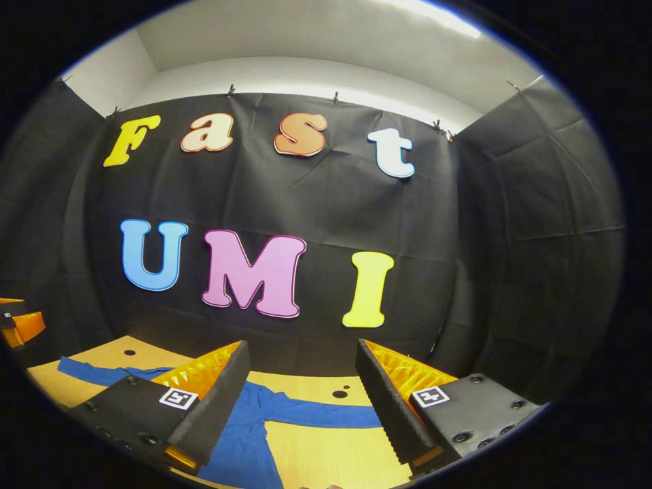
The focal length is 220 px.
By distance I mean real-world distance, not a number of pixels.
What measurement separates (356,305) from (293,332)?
256 millimetres

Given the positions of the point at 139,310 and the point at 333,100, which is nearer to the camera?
the point at 139,310

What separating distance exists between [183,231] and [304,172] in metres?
0.517

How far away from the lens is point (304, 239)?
2.432ft

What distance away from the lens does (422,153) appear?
91.4cm

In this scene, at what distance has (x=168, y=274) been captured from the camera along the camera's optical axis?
65.1 cm

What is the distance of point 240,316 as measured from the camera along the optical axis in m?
0.697

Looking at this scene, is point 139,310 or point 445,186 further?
point 445,186

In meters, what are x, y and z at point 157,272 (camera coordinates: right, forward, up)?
(-0.638, 0.641, -0.117)

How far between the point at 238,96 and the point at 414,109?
1038 millimetres

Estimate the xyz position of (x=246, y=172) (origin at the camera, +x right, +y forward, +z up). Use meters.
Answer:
(-0.285, 0.725, 0.306)

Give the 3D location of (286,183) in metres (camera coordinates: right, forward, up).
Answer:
(-0.140, 0.754, 0.255)

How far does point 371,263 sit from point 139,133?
1274 millimetres

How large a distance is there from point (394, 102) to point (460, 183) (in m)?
0.679

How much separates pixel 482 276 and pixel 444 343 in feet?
1.204

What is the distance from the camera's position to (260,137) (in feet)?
2.471

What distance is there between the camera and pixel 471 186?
0.872m

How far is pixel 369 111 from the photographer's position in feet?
2.934

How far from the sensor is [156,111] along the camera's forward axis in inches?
25.01

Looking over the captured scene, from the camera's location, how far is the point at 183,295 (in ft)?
2.184

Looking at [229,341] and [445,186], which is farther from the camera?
[445,186]
